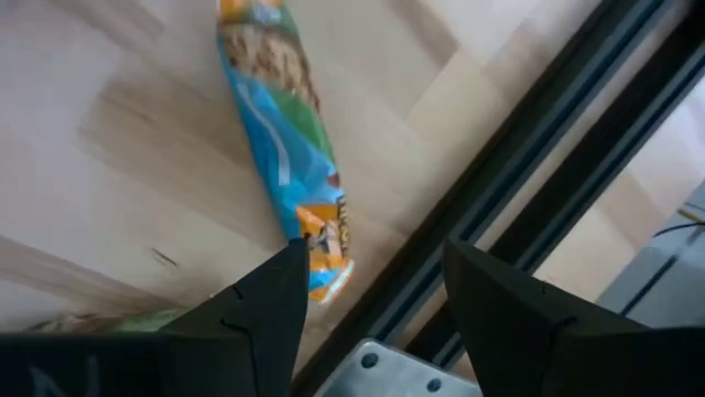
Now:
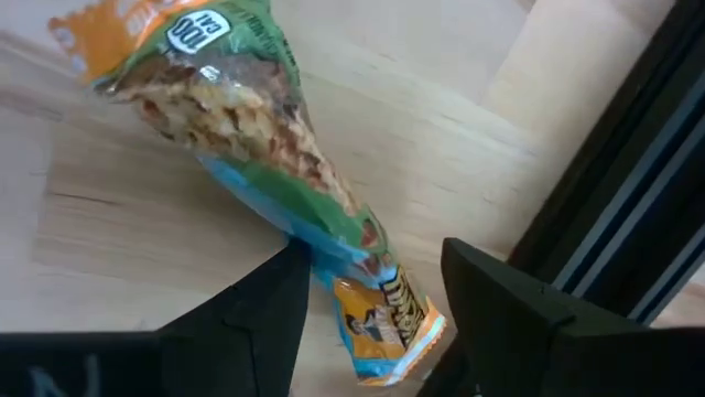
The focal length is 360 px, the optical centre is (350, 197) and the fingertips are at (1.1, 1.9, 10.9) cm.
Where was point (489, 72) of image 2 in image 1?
[412, 101]
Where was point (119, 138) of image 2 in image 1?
[170, 79]
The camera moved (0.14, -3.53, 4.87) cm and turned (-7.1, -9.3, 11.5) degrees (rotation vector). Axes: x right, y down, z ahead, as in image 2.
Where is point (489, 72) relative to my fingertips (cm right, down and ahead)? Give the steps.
Same point in image 1: (412, 101)
Lens distortion: small
Corrected for the turn = (412, 101) rotated by (7.1, 9.3, -11.5) degrees = (451, 29)
Parallax in y = 29 - 72 = -43 px
Pixels from centre = 29 - 197 = -168 px
Depth = (focal length * move down - pixels from centre * move ahead) / parallax = (360 * (-3.53) - (-168) * 4.87) / (-43) = (-1270.8 - (-818.16)) / (-43) = -452.64 / (-43) = 10.5 cm
Right of the camera = (x - centre x) * depth / focal length = (489 - 350) * 10.5 / 360 = 4.1 cm
Down from the camera = (y - centre y) * depth / focal length = (72 - 197) * 10.5 / 360 = -3.6 cm
From the fingertips = (right, down, depth) - fingertips = (4.1, -3.6, 10.5) - (1.1, 1.9, 10.9) = (3.0, -5.5, -0.4) cm
Between the fingers? no
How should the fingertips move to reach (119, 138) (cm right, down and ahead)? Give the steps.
Same point in image 1: (170, 79)
Lens distortion: small
Corrected for the turn = (170, 79) rotated by (7.1, 9.3, -11.5) degrees = (209, 70)
Parallax in x = 209 - 119 = 90 px
Pixels from centre = 209 - 350 = -141 px
Depth = (focal length * move right - pixels from centre * move ahead) / parallax = (360 * 0.14 - (-141) * 4.87) / 90 = (50.4 - (-686.67)) / 90 = 737.07 / 90 = 8.2 cm
Right of the camera = (x - centre x) * depth / focal length = (119 - 350) * 8.2 / 360 = -5.3 cm
Down from the camera = (y - centre y) * depth / focal length = (138 - 197) * 8.2 / 360 = -1.3 cm
From the fingertips = (right, down, depth) - fingertips = (-5.3, -1.3, 8.2) - (1.1, 1.9, 10.9) = (-6.4, -3.2, -2.7) cm
Between the fingers? no
